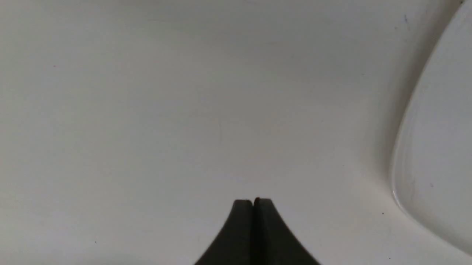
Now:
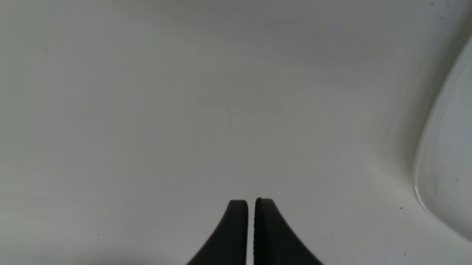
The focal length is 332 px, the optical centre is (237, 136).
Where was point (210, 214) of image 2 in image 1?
[204, 222]
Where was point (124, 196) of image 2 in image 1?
[122, 206]
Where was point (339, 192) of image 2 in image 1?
[324, 199]
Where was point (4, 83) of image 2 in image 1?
[13, 101]
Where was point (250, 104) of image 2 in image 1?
[239, 118]
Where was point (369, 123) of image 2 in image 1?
[348, 133]
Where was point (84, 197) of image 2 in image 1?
[85, 207]
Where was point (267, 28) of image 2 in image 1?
[252, 50]
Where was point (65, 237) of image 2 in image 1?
[66, 247]
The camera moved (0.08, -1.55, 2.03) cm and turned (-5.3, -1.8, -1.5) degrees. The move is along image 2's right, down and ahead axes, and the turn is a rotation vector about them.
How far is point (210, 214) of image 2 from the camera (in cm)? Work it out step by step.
Match in image 1: (204, 222)
Lens distortion: small
Corrected for the turn = (204, 222) rotated by (5.3, 1.8, 1.5) degrees = (213, 189)
Shift in y = 189 − 214 = -25 px
Pixels from centre = 189 − 136 = 53 px
Depth = (focal length × move down − pixels from centre × move ahead) / shift = (332 × (-1.55) − 53 × 2.03) / (-25) = (-514.6 − 107.59) / (-25) = -622.19 / (-25) = 24.9 cm
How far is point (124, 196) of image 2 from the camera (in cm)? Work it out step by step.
Match in image 1: (122, 206)
Lens distortion: small
Corrected for the turn = (122, 206) rotated by (5.3, 1.8, 1.5) degrees = (134, 171)
Shift in y = 171 − 196 = -25 px
Pixels from centre = 171 − 136 = 35 px
Depth = (focal length × move down − pixels from centre × move ahead) / shift = (332 × (-1.55) − 35 × 2.03) / (-25) = (-514.6 − 71.05) / (-25) = -585.65 / (-25) = 23.4 cm
